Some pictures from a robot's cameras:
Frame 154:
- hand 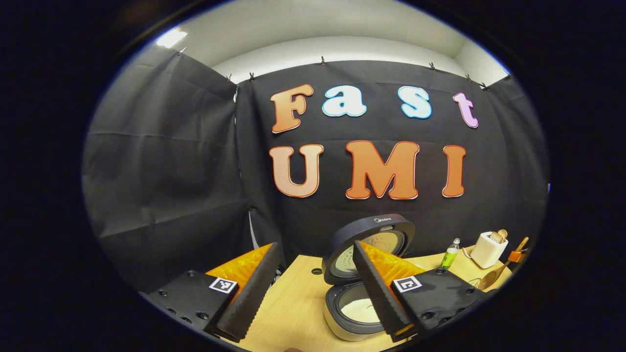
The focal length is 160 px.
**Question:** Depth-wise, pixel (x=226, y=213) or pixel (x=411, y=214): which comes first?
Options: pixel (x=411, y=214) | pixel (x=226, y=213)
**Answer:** pixel (x=411, y=214)

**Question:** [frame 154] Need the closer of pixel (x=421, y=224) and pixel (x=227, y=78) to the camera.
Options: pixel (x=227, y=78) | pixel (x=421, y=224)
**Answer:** pixel (x=421, y=224)

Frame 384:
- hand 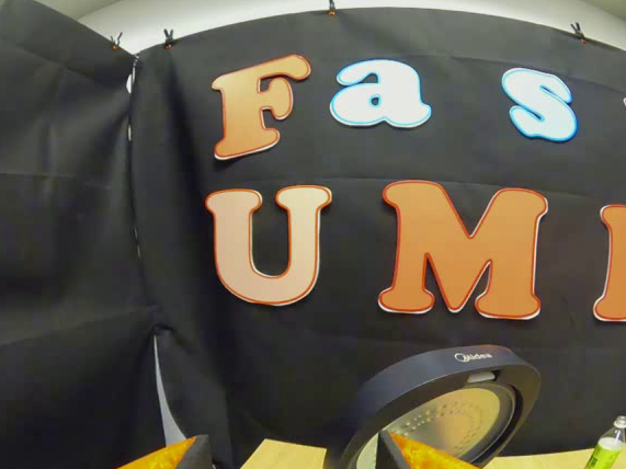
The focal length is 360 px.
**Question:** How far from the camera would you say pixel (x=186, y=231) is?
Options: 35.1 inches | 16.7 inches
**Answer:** 35.1 inches

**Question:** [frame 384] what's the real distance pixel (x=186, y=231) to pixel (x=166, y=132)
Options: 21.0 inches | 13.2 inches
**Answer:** 13.2 inches

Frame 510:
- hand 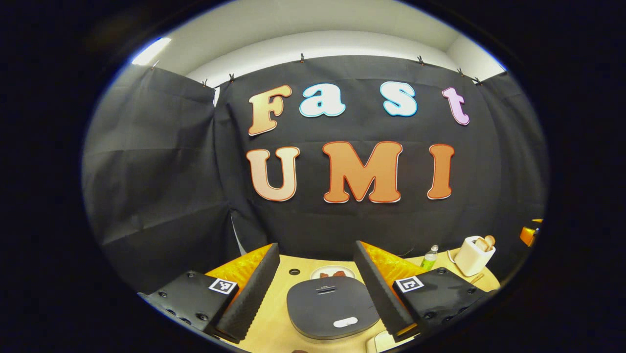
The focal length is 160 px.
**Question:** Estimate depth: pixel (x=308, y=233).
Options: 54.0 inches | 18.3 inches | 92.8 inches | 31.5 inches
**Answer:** 31.5 inches

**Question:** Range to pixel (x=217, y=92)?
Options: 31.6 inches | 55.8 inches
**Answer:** 31.6 inches

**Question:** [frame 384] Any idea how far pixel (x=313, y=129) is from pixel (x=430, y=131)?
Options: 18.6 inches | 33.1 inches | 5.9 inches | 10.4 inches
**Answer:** 10.4 inches

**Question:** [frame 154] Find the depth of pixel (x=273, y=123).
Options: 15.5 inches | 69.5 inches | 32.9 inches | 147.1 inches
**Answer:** 32.9 inches

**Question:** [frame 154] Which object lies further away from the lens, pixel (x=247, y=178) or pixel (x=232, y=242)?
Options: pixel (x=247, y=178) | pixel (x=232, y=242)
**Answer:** pixel (x=247, y=178)

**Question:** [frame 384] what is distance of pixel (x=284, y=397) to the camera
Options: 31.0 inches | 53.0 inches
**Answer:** 31.0 inches

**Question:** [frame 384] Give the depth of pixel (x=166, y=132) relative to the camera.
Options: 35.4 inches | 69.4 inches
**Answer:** 35.4 inches

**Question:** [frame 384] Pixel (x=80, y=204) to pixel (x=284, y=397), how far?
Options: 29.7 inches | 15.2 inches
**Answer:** 29.7 inches

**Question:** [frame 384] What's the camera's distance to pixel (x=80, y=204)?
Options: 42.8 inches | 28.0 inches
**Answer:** 28.0 inches

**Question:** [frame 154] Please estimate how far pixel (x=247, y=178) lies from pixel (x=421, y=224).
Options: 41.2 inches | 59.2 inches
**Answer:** 41.2 inches

